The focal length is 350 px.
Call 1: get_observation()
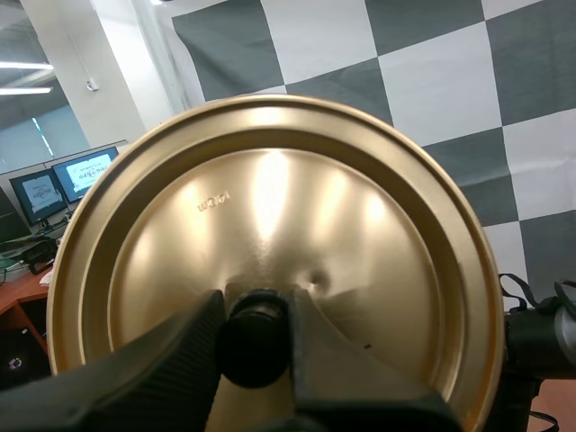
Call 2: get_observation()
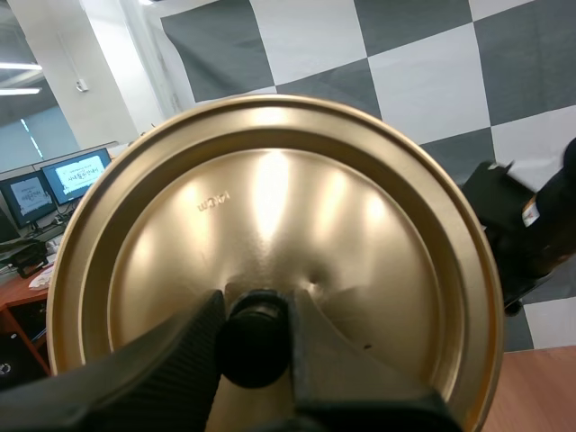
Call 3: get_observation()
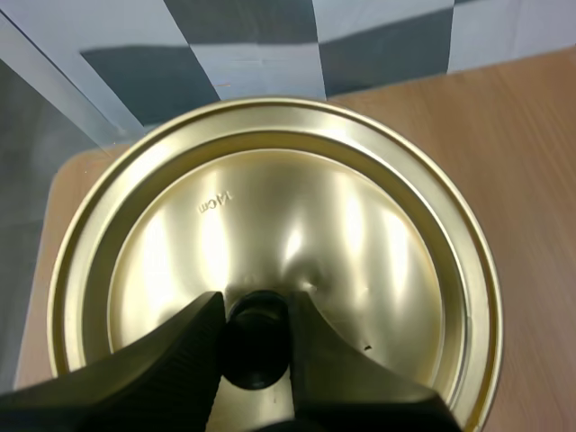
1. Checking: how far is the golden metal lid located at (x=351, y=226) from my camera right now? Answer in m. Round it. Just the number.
0.15
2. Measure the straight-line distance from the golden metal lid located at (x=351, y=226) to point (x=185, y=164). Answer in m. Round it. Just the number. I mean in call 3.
0.08
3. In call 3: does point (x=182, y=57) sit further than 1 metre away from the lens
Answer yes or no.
no
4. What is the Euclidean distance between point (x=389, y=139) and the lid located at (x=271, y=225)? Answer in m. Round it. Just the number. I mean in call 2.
0.06
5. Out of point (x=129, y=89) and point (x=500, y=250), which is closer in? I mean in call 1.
point (x=500, y=250)
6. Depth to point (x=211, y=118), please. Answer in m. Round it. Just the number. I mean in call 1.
0.15
